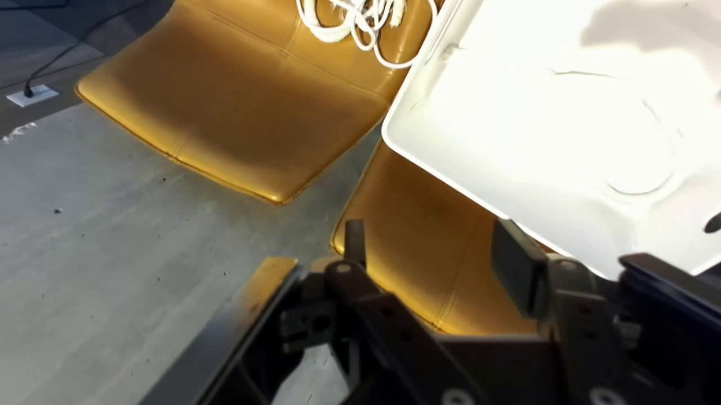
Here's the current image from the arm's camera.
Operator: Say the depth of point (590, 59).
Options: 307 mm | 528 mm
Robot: 528 mm
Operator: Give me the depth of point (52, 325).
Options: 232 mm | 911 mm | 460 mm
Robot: 460 mm
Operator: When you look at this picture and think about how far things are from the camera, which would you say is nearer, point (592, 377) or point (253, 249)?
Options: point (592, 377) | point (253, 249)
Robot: point (592, 377)
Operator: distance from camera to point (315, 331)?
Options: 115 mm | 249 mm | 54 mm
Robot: 115 mm
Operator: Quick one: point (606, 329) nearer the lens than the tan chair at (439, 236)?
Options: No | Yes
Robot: Yes
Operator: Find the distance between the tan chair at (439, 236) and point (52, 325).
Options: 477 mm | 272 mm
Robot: 477 mm
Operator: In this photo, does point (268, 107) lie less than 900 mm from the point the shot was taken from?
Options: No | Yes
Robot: Yes
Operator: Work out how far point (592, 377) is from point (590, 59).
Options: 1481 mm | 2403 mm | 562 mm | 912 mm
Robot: 562 mm
